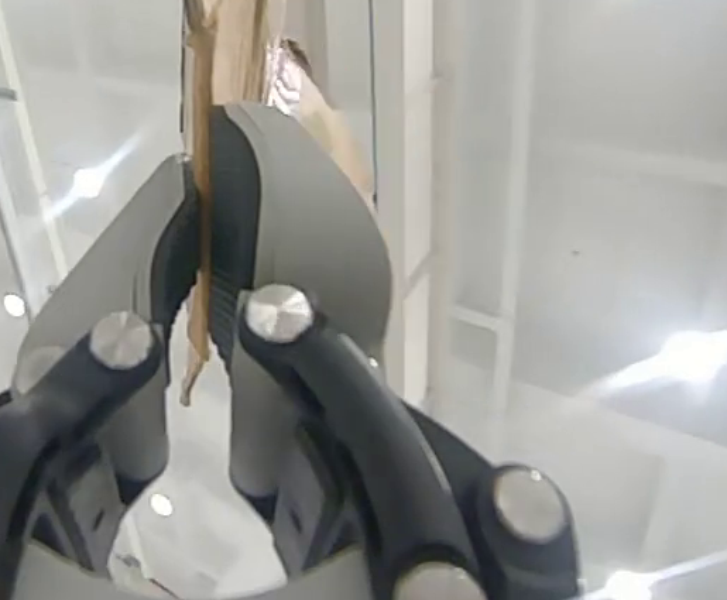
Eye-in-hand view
camera to the point at <698, 415> distance pls
Report lengths in cm. Answer in JSON. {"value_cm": 541.9}
please estimate depth for the point at <384, 428>
Report lengths in cm. Answer in JSON. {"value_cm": 8.1}
Which object has the greater depth, the point at <17, 427> or the point at <52, 2>? Answer in JSON. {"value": "point at <52, 2>"}
In terms of distance to the camera, which is greater: the point at <140, 102> or the point at <268, 370>? Answer in JSON. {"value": "point at <140, 102>"}
Distance from the point at <312, 346> to the point at <268, 370>? Report lengths in cm. Answer in JSON. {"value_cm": 0.6}
Tell me the distance from the viewpoint to the point at <312, 346>. Report lengths in cm. Answer in JSON. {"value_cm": 8.7}
How far from the point at <140, 102> is the point at <384, 428>? Report lengths in cm. Answer in JSON. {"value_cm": 474.3}
